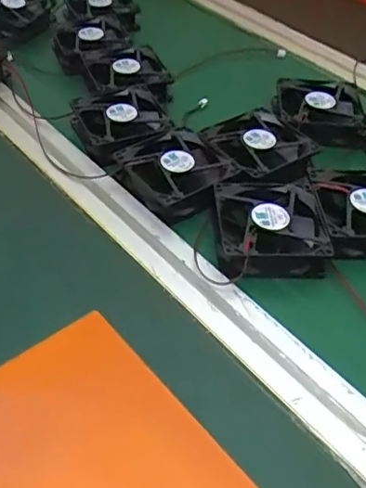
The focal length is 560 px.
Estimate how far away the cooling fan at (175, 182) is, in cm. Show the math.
Opposite edges: (132, 145), (207, 207)
Physical span ~ 8.4 cm
Apparent span = sqrt((207 - 132)**2 + (207 - 145)**2) = 97 px
Distance from the camera = focal length * physical span / apparent span = 560 * 8.4 / 97 = 48.5 cm
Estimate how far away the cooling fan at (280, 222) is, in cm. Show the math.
Opposite edges: (214, 228), (327, 228)
Physical span ~ 8.8 cm
Apparent span = 327 - 214 = 113 px
Distance from the camera = focal length * physical span / apparent span = 560 * 8.8 / 113 = 43.6 cm
